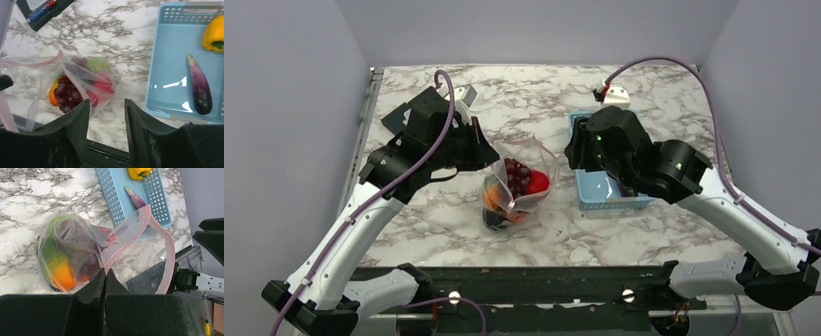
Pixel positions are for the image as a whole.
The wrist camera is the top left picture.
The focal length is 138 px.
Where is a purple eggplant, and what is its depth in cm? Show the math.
Position in the image: (199, 84)
Opposite edges: (197, 63), (204, 114)
Span in the image = sqrt((204 - 197)^2 + (114 - 63)^2) = 51 px
Physical span: about 14.1 cm
Depth = focal length * physical span / span in the image = 138 * 14.1 / 51 = 38.2 cm
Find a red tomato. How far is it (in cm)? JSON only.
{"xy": [103, 84], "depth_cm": 31.5}
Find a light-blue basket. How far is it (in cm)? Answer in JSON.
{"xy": [168, 52], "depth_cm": 42.2}
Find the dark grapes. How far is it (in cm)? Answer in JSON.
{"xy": [66, 89], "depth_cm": 29.3}
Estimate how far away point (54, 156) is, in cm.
6.3
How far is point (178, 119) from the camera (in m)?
0.325
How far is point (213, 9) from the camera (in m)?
0.342
